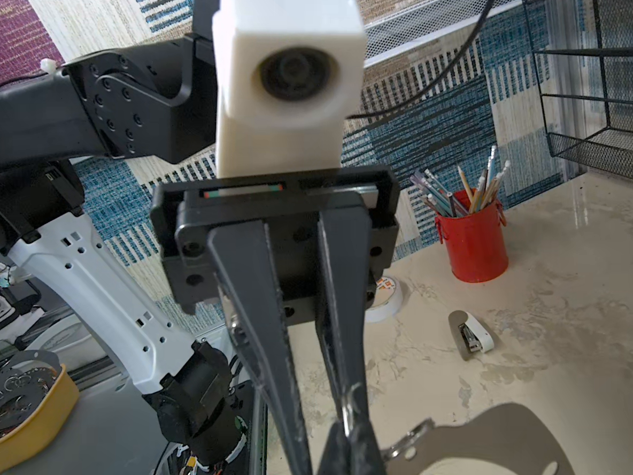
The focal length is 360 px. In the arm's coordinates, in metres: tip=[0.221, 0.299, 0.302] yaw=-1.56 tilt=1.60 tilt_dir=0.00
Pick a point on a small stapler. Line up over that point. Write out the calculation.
Small stapler: at (471, 331)
Going straight down, the gripper lands: below the picture
Offset right in the picture ≈ 0.071 m
Offset up in the picture ≈ 0.313 m
Picture right, in the arm's axes = (cos(yaw), sin(yaw)) = (cos(-1.56), sin(-1.56)) = (0.011, -1.000)
Picture up, in the arm's axes = (-sin(yaw), cos(yaw)) = (1.000, 0.011)
Move = offset right · picture right + offset up · picture up = 0.071 · (0.011, -1.000) + 0.313 · (1.000, 0.011) = (0.314, -0.068) m
Target = tip + move = (0.221, 0.299) + (0.314, -0.068) = (0.535, 0.231) m
Distance to move = √(0.314² + (-0.068)²) = 0.321 m
Lined up before moving (within 0.02 m)? 0.321 ≥ 0.02, so no
